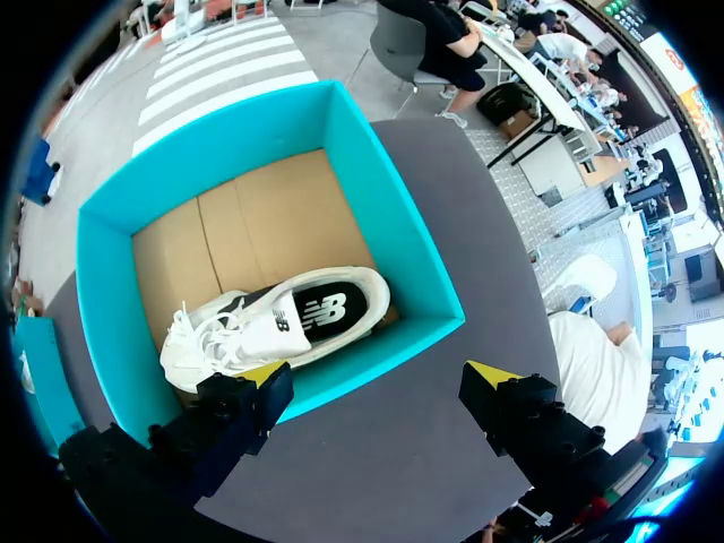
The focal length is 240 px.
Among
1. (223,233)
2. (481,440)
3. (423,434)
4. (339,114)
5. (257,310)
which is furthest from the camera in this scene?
(481,440)

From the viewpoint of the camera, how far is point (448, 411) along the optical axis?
0.329 m

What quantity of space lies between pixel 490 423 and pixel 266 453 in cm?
33.1

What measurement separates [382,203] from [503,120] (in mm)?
2136

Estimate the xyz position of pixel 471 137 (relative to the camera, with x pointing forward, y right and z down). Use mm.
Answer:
(1509, 722, -1091)

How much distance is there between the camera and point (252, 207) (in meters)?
0.288

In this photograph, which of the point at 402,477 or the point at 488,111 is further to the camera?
the point at 488,111

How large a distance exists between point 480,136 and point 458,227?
5.631ft

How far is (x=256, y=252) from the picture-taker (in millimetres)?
283

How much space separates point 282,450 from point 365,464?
0.416 feet

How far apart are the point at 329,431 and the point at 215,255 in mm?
288

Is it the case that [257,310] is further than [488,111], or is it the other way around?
[488,111]

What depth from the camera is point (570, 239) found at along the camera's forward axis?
1136mm

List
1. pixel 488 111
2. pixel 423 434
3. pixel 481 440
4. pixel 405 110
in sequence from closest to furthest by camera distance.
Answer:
1. pixel 423 434
2. pixel 481 440
3. pixel 405 110
4. pixel 488 111

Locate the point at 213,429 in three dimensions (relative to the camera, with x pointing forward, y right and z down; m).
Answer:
(0.047, -0.048, 0.044)

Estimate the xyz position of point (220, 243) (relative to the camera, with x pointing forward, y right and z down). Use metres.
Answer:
(0.270, -0.213, -0.047)

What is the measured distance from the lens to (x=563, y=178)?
4.274ft

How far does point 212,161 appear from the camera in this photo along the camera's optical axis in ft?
0.726

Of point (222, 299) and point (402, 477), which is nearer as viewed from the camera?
point (222, 299)

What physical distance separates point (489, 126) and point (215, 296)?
2267mm

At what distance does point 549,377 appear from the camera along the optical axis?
41.4 cm

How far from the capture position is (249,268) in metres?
0.279

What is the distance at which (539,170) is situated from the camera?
147.0 centimetres
